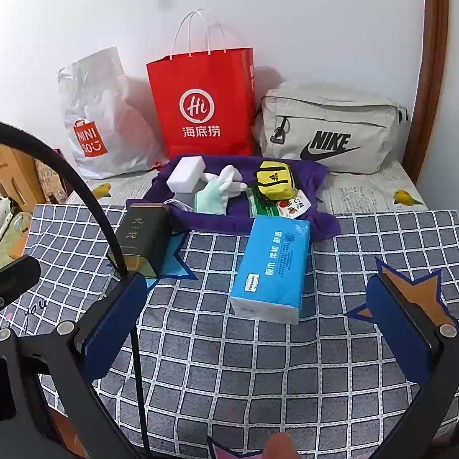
Question: Tell me the width of the blue tissue pack at column 273, row 271 in the real world.
a: 14.3 cm
b: 8.8 cm
c: 23.5 cm
Answer: b

Question: Give me the depth of the blue tissue pack at column 273, row 271.
a: 12.9 cm
b: 32.6 cm
c: 51.7 cm
d: 20.5 cm
Answer: b

Question: If I'm looking through this camera, how far away is the checked cloth at column 252, row 375?
a: 53.1 cm
b: 26.9 cm
Answer: b

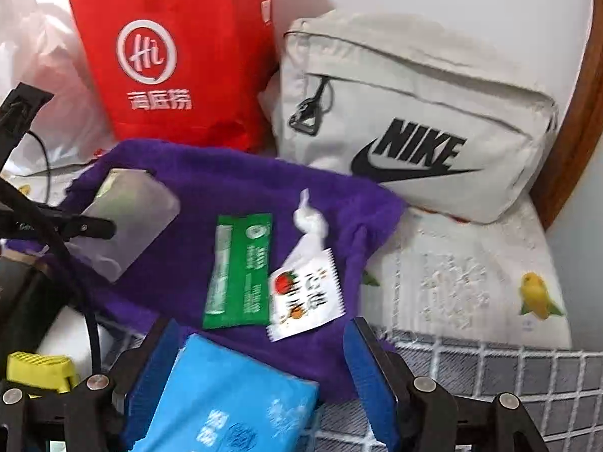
Question: Give me the depth of the green sachet at column 240, row 273.
a: 76.5 cm
b: 45.7 cm
c: 27.3 cm
Answer: c

Question: If I'm looking through this camera, how far away is the grey checked blanket at column 482, row 392?
a: 18.0 cm
b: 81.0 cm
c: 38.1 cm
d: 171.9 cm
Answer: a

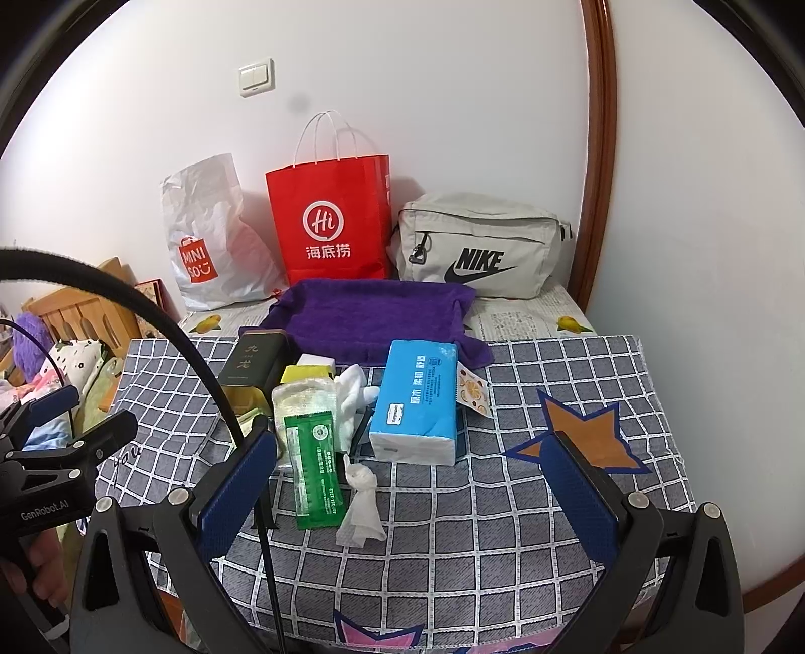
Question: Give me the depth of the tissue pack at column 418, row 403.
a: 15.0 cm
b: 32.4 cm
Answer: b

